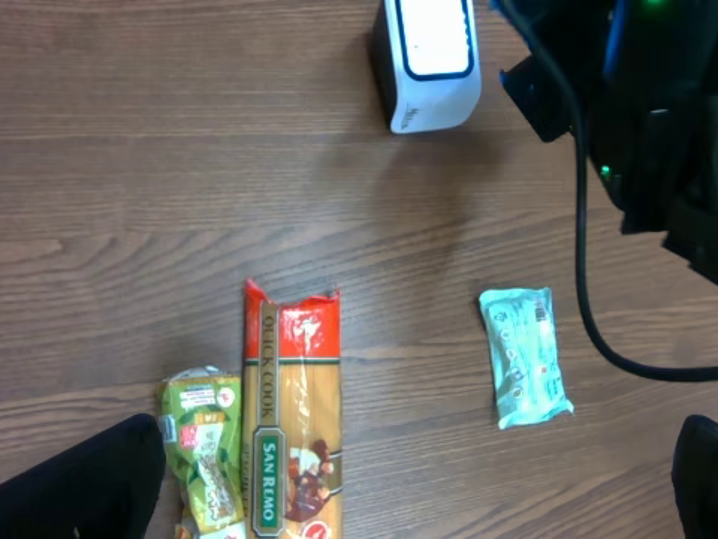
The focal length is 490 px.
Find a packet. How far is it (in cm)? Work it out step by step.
Position in the image: (533, 402)
Edges: (516, 289), (536, 422)
Span in the image = √((536 − 516)² + (422 − 289)²) = 134 px
Physical span ≈ 13.3 cm
Depth = focal length × physical span ÷ span in the image = 490 × 13.3 ÷ 134 = 48.6 cm
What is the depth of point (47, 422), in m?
0.365
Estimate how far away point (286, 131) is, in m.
0.468
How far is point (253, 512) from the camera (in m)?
0.354
